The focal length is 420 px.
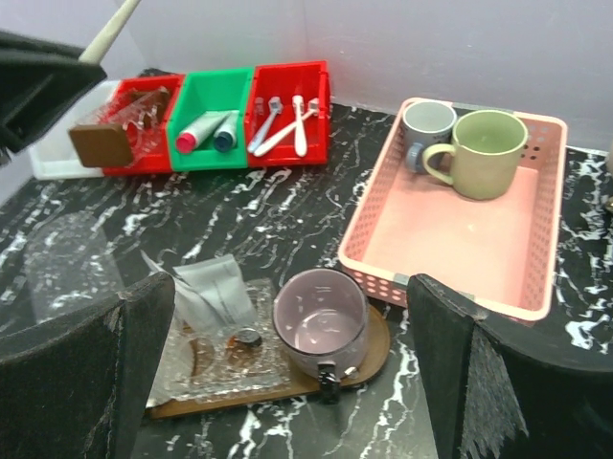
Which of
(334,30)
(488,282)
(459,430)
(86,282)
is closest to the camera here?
(459,430)

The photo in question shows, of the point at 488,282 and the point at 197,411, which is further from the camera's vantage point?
the point at 488,282

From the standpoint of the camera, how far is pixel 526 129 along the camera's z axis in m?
0.51

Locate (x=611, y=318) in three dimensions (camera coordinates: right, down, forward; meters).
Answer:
(0.335, 0.098, 0.447)

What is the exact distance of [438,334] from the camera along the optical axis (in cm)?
11.5

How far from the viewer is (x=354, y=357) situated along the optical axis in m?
0.39

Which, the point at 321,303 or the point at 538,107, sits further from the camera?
the point at 538,107

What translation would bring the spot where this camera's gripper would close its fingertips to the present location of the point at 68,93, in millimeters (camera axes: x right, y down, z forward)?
(-164, -117, 148)

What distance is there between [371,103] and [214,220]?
0.34m

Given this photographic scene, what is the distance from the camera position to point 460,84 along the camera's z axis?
2.040 ft

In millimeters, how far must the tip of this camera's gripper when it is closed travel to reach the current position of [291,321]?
288

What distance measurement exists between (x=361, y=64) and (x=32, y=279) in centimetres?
59.6

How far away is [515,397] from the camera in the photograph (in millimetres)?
72

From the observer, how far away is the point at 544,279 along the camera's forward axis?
40.4 centimetres

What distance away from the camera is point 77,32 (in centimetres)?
75.1

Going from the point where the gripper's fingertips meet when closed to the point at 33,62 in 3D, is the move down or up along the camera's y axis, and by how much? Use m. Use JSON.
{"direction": "up", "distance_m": 0.127}

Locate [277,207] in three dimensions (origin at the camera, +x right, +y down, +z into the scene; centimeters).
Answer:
(-4.3, -3.3, 61.1)

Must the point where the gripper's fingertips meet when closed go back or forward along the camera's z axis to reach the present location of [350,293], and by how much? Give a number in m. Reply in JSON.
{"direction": "forward", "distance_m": 0.256}

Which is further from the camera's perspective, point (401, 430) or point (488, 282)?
point (488, 282)

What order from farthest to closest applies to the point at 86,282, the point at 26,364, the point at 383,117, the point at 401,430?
the point at 383,117 > the point at 86,282 > the point at 401,430 > the point at 26,364

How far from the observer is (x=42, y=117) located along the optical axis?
294 mm

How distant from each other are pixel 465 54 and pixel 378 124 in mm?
164

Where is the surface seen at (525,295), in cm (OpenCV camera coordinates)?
(24.4, 7.4, 45.8)

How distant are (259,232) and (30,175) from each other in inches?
18.19

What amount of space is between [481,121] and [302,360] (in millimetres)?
388

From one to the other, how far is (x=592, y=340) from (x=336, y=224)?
325 millimetres

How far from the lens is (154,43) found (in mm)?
843
